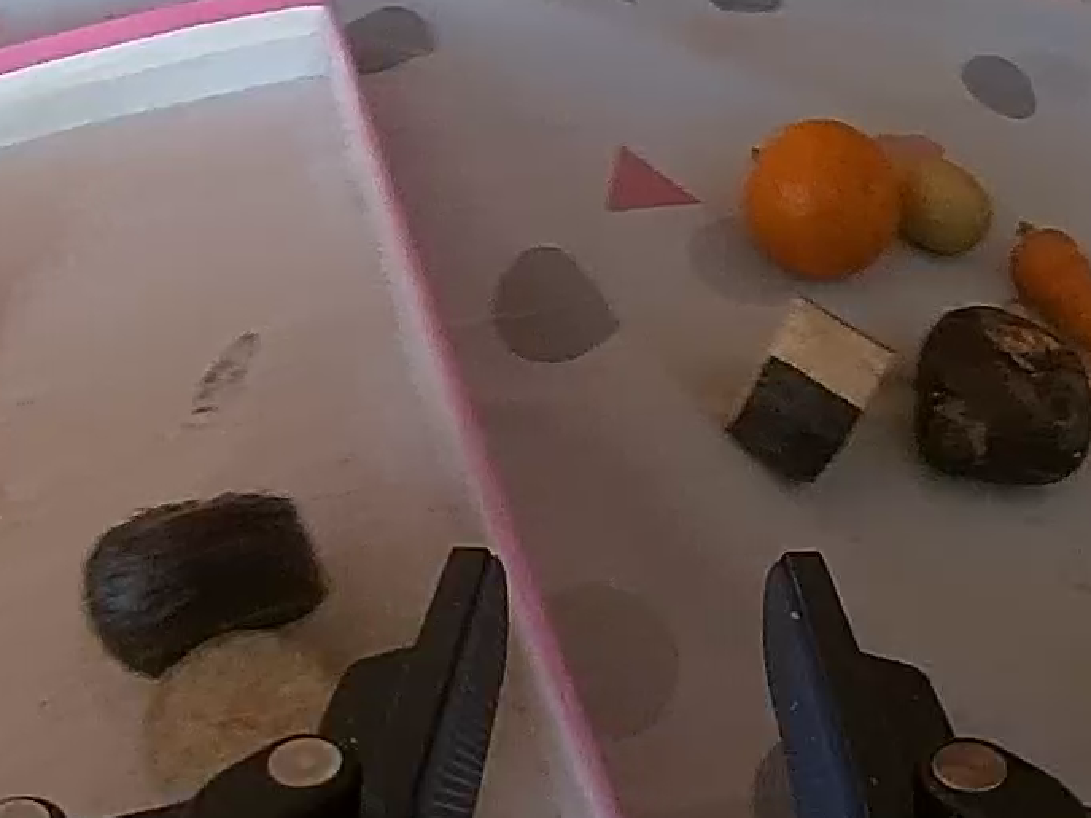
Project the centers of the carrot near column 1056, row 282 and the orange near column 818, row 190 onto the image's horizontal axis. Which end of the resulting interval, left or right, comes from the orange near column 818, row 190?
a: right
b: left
b
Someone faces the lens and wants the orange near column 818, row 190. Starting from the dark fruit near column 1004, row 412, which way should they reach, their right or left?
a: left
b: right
b
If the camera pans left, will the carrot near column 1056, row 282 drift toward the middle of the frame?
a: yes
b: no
b
